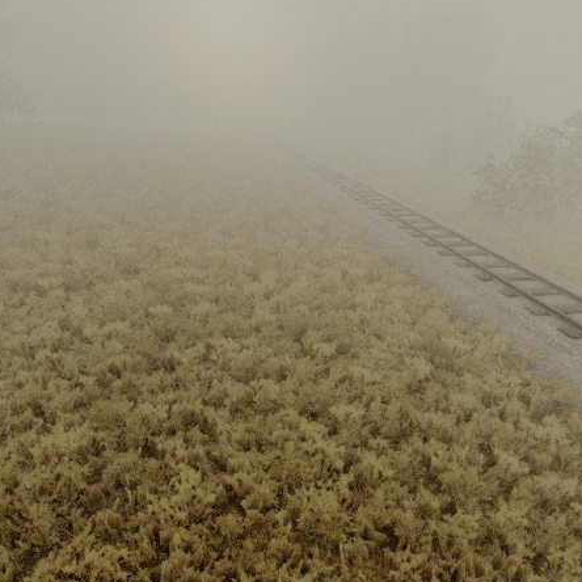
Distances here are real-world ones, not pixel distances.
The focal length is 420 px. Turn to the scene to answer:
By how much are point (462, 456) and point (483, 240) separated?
45.2ft

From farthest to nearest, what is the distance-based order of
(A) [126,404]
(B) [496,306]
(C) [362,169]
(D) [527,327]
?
(C) [362,169] → (B) [496,306] → (D) [527,327] → (A) [126,404]

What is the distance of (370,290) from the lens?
39.7 ft

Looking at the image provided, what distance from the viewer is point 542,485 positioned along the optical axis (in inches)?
223

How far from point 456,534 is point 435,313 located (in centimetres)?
675

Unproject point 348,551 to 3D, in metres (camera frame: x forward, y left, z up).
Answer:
(5.17, -0.74, -3.25)

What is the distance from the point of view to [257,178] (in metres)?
29.2

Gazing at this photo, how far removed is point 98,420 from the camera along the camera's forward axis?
271 inches

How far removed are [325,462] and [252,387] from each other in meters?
2.41

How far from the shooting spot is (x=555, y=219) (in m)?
23.7

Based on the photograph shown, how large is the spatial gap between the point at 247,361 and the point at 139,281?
560cm

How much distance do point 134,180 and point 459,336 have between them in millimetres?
21294

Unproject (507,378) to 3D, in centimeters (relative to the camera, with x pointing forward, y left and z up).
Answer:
(873, -479, -191)

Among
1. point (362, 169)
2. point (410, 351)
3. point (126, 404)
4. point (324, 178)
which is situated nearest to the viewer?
point (126, 404)

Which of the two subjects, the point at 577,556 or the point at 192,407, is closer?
the point at 577,556

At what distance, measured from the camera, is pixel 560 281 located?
1349 centimetres

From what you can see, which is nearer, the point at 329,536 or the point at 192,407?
the point at 329,536

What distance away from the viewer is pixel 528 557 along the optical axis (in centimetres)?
517

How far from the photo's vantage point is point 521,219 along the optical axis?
23.0 metres

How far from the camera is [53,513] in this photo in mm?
5747

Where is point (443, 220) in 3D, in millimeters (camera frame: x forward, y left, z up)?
(20933, -7959, 3639)

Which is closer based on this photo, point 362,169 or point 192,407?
point 192,407
